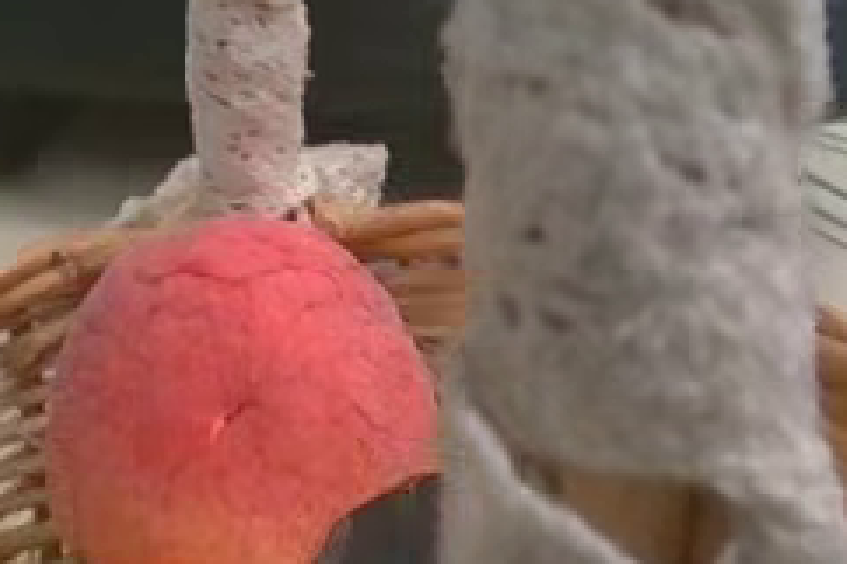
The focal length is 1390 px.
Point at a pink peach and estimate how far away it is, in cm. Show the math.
Location: (243, 387)
Endpoints: (83, 555), (365, 273)
Size in pixels = √((365 − 83)² + (555 − 273)²) = 399 px
Physical size ≈ 5.2 cm
Depth = focal length × physical size / size in pixels = 1390 × 5.2 / 399 = 18.1 cm
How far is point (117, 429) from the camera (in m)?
0.173
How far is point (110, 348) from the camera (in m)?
0.177
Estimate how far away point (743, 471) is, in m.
0.057
